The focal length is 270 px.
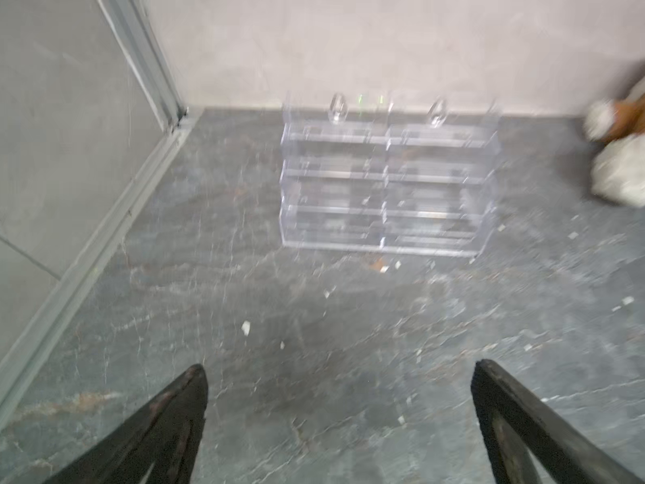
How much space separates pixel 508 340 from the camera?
21.1 centimetres

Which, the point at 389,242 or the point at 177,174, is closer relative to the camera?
the point at 389,242

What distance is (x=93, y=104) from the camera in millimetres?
350

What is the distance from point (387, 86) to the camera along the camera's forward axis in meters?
0.41

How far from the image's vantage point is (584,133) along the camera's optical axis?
14.13 inches

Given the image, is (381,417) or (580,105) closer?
(381,417)

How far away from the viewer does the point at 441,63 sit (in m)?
0.38

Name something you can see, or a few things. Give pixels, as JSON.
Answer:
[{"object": "clear acrylic tiered rack", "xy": [388, 180]}]

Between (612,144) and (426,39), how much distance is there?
25.6 cm

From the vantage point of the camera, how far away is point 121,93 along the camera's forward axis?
38.7 cm

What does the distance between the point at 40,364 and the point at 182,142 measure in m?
0.27

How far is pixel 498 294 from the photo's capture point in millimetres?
233

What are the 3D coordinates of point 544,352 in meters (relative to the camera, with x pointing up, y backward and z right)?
(-0.081, -0.204, 0.175)

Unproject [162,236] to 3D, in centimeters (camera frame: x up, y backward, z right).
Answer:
(0.6, -29.1, -16.3)

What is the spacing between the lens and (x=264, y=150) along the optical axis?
36.7 cm

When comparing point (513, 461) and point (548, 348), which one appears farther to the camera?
point (548, 348)

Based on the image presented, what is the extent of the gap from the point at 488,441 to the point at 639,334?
0.785 ft

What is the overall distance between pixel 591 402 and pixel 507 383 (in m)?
0.19
